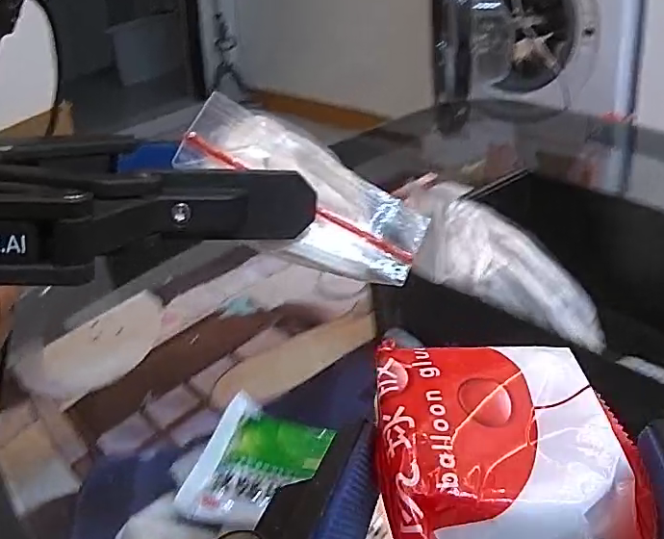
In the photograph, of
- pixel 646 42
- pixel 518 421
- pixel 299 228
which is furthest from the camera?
pixel 646 42

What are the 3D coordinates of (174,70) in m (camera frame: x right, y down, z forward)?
(-0.961, -1.112, 3.199)

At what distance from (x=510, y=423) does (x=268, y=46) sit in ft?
7.77

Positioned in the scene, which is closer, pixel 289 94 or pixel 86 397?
pixel 86 397

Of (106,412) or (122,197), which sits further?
(106,412)

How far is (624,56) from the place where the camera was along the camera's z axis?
1.09 meters

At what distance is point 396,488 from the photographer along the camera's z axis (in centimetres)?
9.9

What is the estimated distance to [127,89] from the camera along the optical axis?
3197mm

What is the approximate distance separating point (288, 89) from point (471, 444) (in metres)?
2.30

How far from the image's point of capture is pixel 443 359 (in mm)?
122

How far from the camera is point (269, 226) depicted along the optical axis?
16.6 centimetres

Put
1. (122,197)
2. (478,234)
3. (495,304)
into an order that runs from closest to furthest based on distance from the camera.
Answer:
(122,197), (495,304), (478,234)

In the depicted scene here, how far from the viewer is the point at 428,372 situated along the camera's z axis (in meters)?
0.12

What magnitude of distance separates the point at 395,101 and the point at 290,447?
5.692 ft

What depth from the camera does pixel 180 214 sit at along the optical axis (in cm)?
15.0

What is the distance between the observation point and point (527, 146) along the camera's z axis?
22.28 inches

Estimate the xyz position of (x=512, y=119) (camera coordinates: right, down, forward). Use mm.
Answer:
(201, -174, 640)

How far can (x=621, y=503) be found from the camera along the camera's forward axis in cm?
9.6

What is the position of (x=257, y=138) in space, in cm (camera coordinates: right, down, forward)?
(-2.4, -4.0, 17.8)

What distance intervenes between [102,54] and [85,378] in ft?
13.55

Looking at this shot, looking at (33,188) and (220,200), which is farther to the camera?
(220,200)

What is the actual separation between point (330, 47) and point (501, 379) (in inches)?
79.68

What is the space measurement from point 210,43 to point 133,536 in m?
2.43
